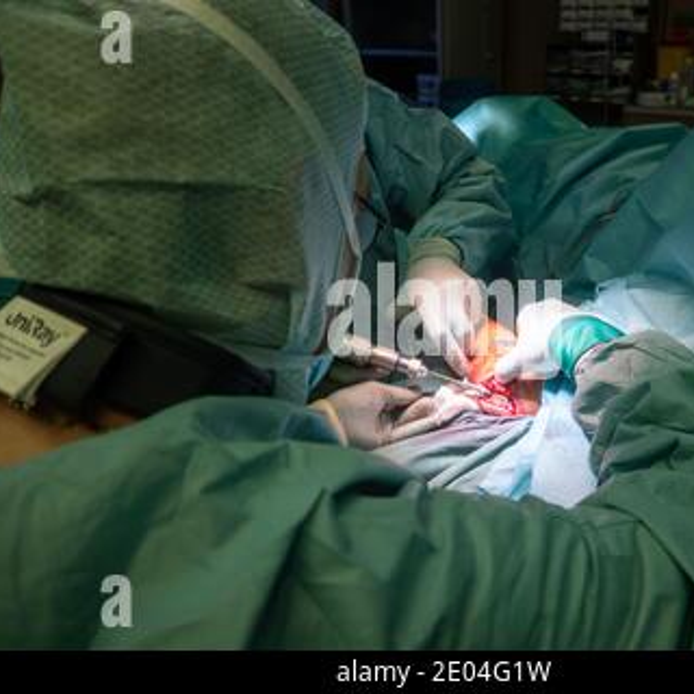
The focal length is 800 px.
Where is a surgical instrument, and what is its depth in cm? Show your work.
Location: (400, 363)
Edge pixels: (343, 345), (491, 393)
Span in the image = √((491 − 343)² + (393 − 345)²) = 156 px
True span ≈ 13.0 cm
Depth = focal length × true span ÷ span in the image = 800 × 13.0 ÷ 156 = 66.7 cm
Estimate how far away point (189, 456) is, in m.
0.389
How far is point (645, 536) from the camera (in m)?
0.437
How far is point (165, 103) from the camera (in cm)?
44.7
